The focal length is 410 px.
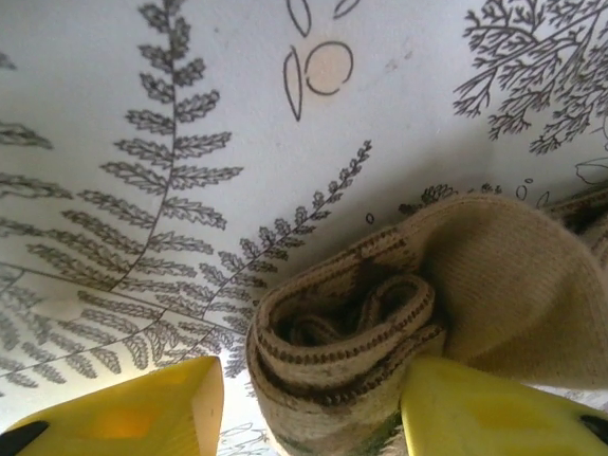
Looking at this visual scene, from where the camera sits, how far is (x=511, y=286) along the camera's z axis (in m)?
0.083

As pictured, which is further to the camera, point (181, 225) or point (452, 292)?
point (452, 292)

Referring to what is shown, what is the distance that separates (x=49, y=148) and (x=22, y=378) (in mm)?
53

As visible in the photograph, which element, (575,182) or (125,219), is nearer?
(125,219)

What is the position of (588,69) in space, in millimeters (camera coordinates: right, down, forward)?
(51, -28, 73)

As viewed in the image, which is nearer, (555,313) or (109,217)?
(109,217)

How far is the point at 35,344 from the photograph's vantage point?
0.238 feet

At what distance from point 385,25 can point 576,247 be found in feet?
0.182

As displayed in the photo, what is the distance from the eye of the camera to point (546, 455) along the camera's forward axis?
59 mm

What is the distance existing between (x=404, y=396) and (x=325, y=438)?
0.019 meters

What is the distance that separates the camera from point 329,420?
81 millimetres

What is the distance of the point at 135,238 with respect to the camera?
0.064 m

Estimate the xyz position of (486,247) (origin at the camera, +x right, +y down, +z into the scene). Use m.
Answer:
(0.037, 0.004, 0.084)

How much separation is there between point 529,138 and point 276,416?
76mm

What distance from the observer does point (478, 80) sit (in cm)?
6.6

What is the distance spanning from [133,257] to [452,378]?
61mm

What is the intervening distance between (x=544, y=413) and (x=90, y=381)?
86 millimetres

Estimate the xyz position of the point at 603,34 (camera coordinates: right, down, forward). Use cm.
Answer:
(5.0, -3.2, 6.8)

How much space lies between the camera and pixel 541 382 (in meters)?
0.086

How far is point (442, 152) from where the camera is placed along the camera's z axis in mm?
75

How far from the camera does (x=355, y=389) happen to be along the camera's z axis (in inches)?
3.12
